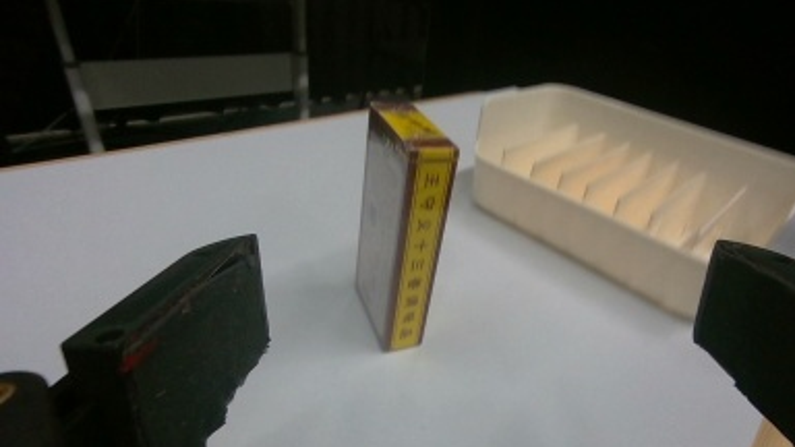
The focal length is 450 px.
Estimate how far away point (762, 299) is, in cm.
7.5
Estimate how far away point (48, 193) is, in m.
0.334
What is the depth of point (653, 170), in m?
0.408
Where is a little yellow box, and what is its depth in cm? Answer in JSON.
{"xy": [410, 150], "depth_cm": 19.1}
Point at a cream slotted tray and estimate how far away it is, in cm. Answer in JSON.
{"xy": [630, 185], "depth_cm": 42.2}
